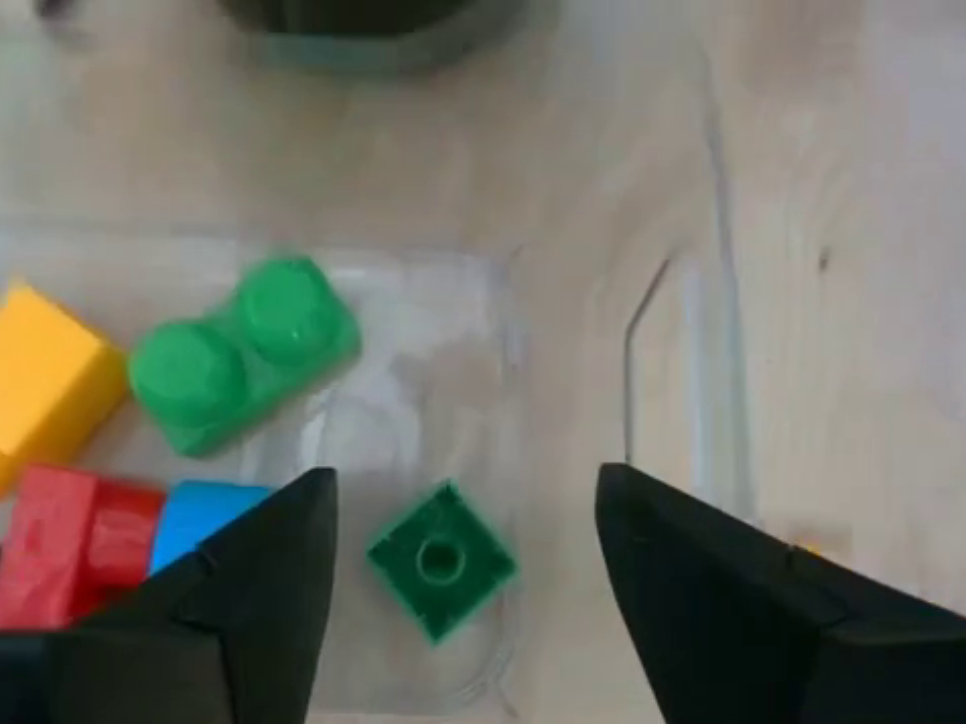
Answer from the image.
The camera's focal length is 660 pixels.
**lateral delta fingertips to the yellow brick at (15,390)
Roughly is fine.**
4 in to the left

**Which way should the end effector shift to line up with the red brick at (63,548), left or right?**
Left

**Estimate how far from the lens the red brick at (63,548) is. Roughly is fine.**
Approximately 6 in

